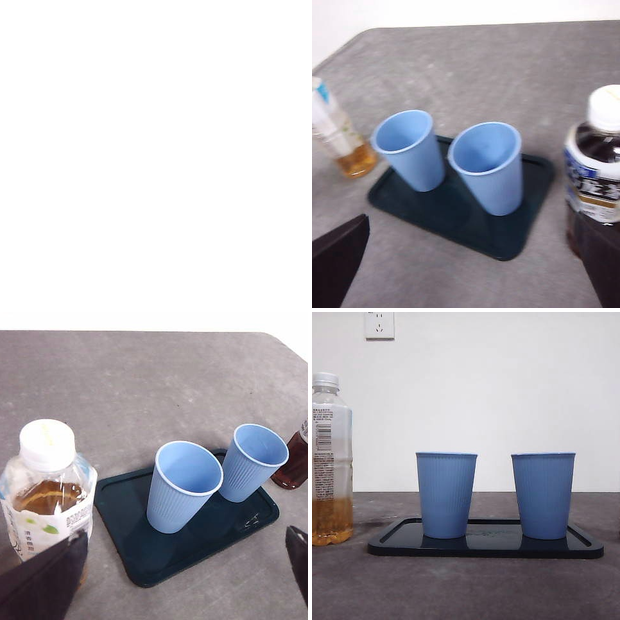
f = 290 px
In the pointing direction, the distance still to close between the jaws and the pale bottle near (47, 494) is 6.4cm.
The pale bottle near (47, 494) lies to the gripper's left.
